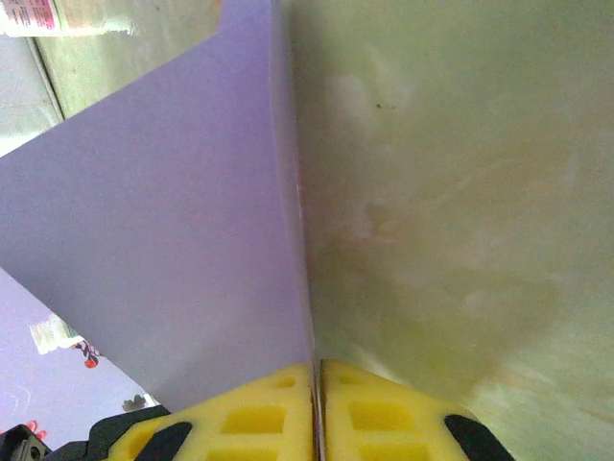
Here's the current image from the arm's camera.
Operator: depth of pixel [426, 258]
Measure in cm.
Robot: 7.6 cm
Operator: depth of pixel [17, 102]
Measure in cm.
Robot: 37.7 cm
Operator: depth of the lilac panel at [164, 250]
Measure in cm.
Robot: 11.8 cm
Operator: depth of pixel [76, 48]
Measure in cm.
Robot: 25.8 cm
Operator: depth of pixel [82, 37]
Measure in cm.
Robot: 23.8 cm
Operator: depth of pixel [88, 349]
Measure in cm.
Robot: 63.1 cm
